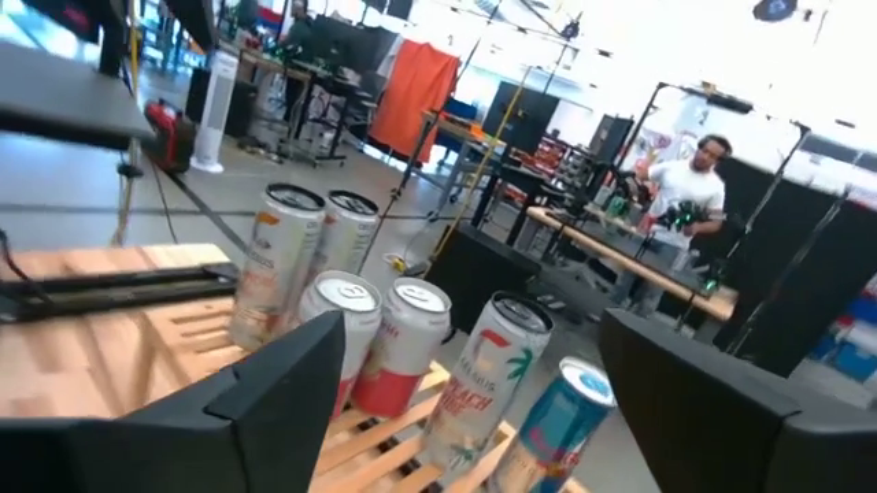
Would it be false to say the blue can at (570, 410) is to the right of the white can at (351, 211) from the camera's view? No
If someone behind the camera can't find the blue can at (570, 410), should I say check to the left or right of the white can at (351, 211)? Right
